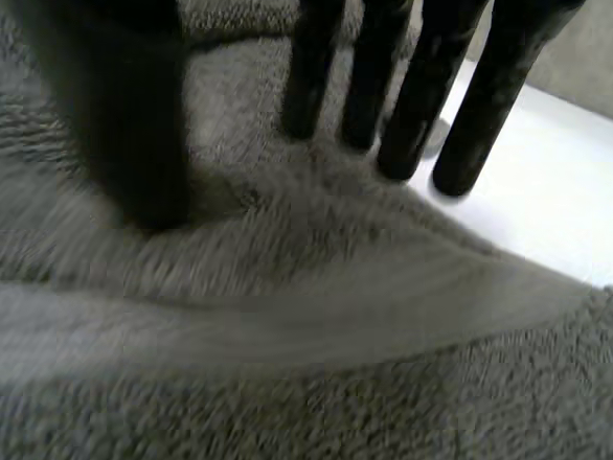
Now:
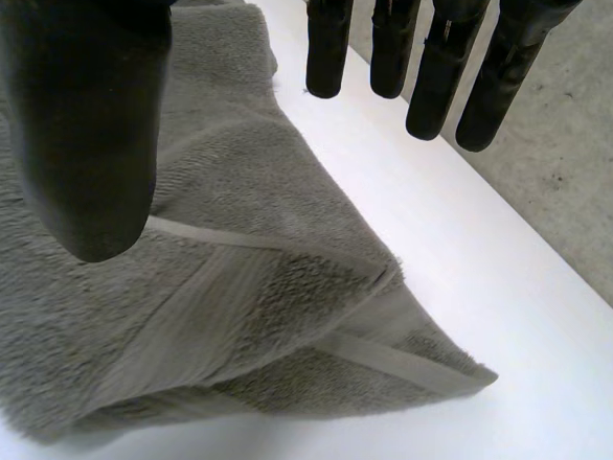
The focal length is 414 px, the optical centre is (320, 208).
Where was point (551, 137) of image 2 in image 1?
out of view
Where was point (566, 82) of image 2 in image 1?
out of view
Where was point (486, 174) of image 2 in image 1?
[610, 111]
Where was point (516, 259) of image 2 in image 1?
out of view
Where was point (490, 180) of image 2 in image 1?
out of view
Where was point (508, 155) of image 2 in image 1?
out of view
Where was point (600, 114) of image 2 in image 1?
out of view
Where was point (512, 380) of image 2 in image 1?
out of view
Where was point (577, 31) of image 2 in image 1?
out of view
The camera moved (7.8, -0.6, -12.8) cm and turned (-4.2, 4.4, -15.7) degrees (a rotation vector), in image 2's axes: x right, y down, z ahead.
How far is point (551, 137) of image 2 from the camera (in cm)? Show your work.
Match in image 1: out of view, so can't triangulate
Depth ≈ 57.8 cm
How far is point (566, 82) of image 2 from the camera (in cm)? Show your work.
Match in image 1: out of view, so can't triangulate
Depth ≈ 55.6 cm
